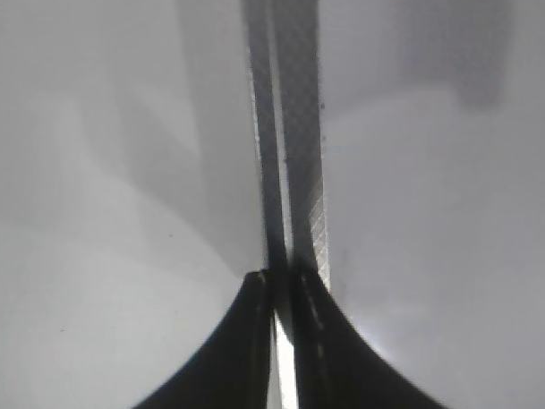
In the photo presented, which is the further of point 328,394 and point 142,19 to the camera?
point 142,19

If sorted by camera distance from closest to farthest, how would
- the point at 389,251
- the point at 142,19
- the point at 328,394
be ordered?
the point at 328,394, the point at 142,19, the point at 389,251

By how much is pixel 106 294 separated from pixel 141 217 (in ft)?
0.09

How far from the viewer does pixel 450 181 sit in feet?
0.38

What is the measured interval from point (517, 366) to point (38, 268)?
14.6 centimetres

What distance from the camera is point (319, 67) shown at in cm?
10.5

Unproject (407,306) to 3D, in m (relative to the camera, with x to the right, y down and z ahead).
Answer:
(0.039, 0.030, 0.130)

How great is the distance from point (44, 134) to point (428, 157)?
0.320 feet

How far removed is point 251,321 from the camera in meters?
0.09

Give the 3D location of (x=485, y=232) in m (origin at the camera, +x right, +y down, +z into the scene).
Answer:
(0.059, 0.008, 0.122)

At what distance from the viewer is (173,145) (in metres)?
0.11

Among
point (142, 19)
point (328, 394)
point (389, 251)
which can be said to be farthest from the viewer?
point (389, 251)

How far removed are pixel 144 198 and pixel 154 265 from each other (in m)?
0.02

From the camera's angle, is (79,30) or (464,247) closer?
(79,30)

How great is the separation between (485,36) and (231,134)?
0.216 ft

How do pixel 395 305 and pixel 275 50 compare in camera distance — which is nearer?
pixel 275 50

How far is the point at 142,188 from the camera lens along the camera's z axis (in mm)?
116

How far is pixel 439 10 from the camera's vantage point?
0.10m

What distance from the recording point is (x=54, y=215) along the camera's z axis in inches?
4.66

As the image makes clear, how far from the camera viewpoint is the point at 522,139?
0.372ft

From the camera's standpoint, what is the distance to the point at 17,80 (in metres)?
0.11

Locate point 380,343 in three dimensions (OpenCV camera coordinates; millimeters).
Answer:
(33, 42, 134)

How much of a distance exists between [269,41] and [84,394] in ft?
0.39
